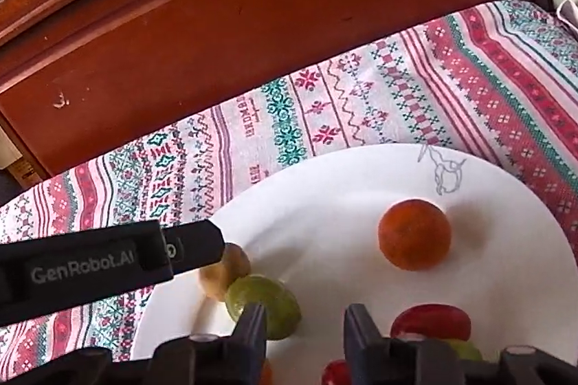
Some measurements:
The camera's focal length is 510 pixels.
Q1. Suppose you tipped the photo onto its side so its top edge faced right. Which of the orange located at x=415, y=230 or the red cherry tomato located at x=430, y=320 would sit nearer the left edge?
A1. the red cherry tomato

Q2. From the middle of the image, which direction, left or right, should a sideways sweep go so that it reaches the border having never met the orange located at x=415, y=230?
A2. left

